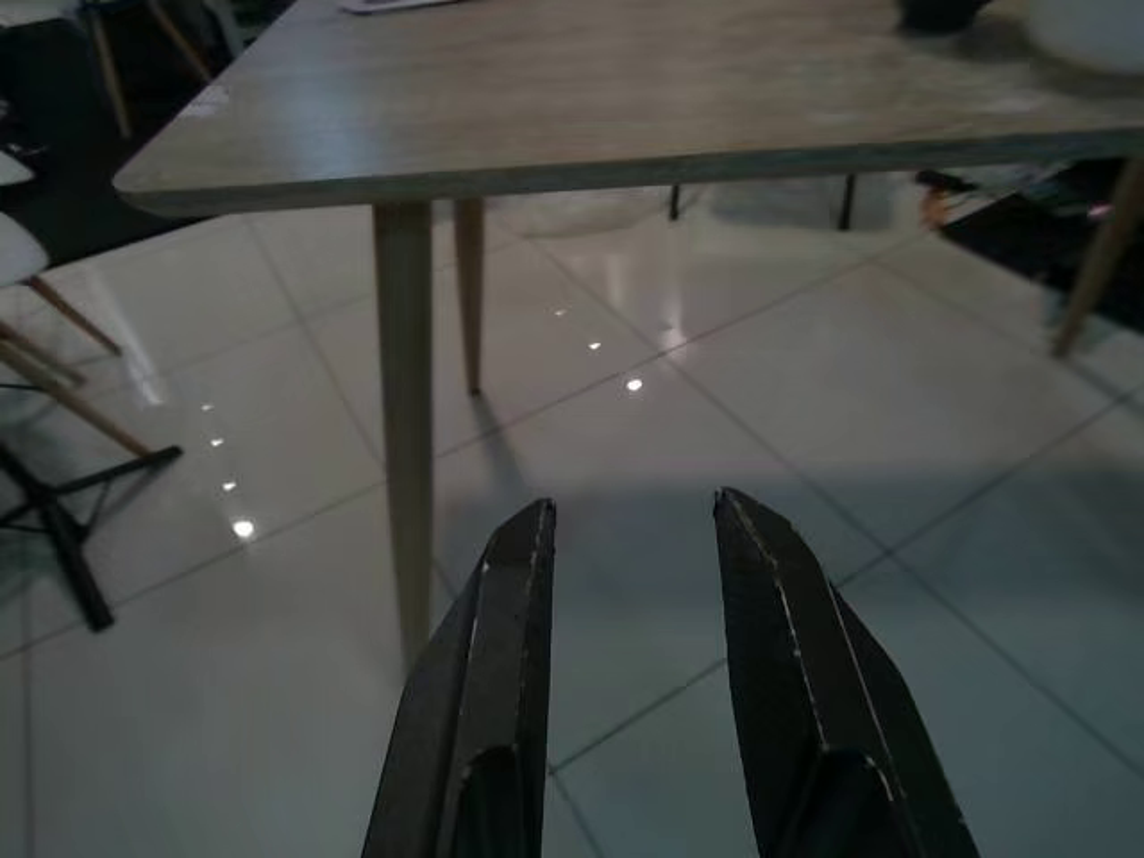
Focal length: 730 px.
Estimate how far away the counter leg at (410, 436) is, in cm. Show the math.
True size ~ 4.1 cm
Edge pixels: (383, 437), (431, 436)
Size in pixels = sqrt((431 - 383)**2 + (437 - 436)**2) = 48 px
Distance = focal length * true size / size in pixels = 730 * 4.1 / 48 = 62.4 cm
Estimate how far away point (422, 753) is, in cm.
6.8
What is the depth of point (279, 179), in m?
0.388
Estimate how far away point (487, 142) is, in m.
0.408
